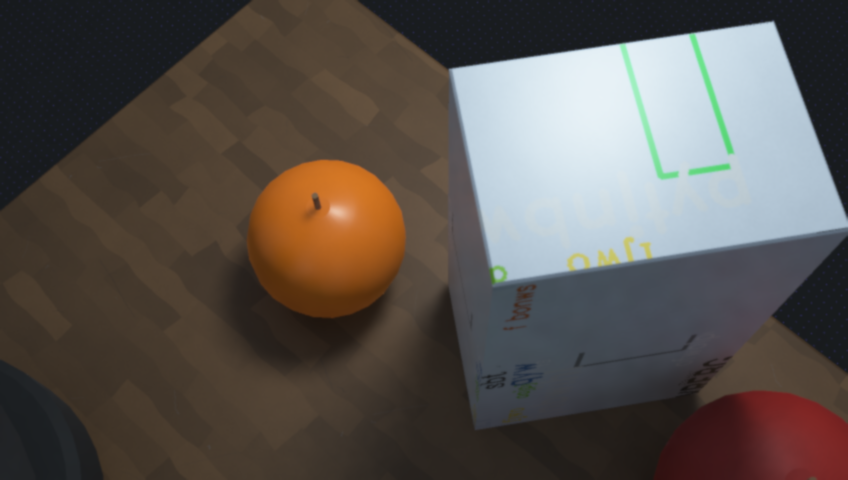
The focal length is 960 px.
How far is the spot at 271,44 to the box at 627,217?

about 27.3 centimeters

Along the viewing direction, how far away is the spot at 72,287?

about 42.3 centimeters

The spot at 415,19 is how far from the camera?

about 120.5 centimeters

